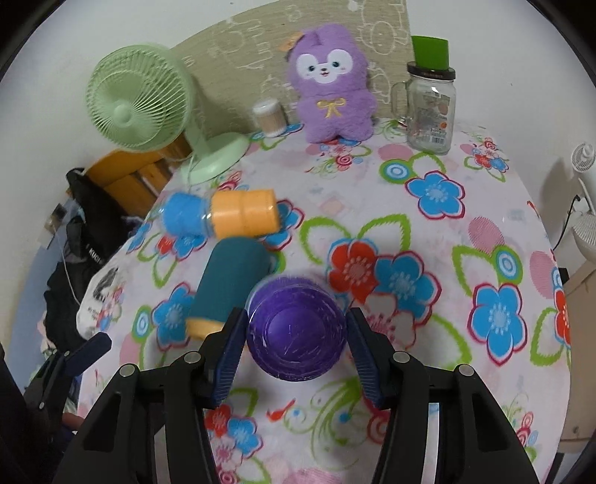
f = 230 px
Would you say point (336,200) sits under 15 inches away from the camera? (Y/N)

Y

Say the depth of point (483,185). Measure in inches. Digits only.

9.3

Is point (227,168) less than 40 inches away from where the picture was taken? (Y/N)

Y

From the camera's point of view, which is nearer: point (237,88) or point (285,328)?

point (285,328)

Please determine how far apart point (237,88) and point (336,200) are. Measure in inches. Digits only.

14.1

